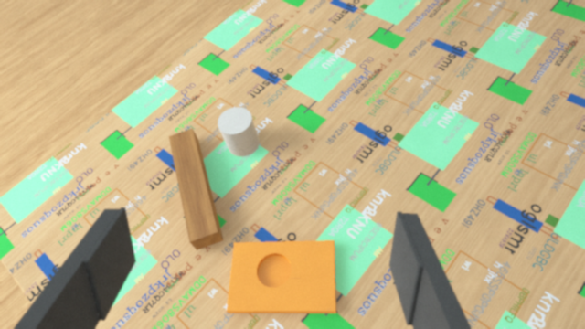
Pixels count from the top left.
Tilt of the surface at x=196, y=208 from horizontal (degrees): 0°
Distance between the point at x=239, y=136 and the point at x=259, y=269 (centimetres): 14 cm
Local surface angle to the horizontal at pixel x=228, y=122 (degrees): 0°
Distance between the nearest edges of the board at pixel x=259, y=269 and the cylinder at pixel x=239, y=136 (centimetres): 10 cm
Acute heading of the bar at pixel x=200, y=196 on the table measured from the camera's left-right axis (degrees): 72°
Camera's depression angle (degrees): 56°
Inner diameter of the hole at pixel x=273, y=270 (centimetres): 3 cm
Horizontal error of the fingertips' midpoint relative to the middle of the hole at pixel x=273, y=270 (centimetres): 8 cm
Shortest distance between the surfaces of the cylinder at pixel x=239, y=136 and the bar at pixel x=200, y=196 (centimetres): 3 cm
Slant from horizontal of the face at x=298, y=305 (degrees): 1°
